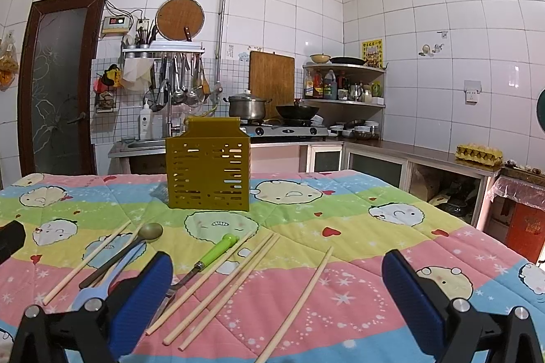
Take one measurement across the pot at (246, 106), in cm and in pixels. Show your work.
Actual size ~ 27.1 cm
Edges: (225, 101), (265, 111)
Apparent size = sqrt((265 - 225)**2 + (111 - 101)**2) = 41 px
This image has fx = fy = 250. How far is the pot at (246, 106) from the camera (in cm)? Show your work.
Distance = focal length * actual size / apparent size = 250 * 27.1 / 41 = 165.2 cm
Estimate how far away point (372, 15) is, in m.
1.968
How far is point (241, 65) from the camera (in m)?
1.861
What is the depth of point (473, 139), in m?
1.415
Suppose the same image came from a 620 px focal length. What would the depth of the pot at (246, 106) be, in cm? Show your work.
Distance = focal length * actual size / apparent size = 620 * 27.1 / 41 = 409.8 cm
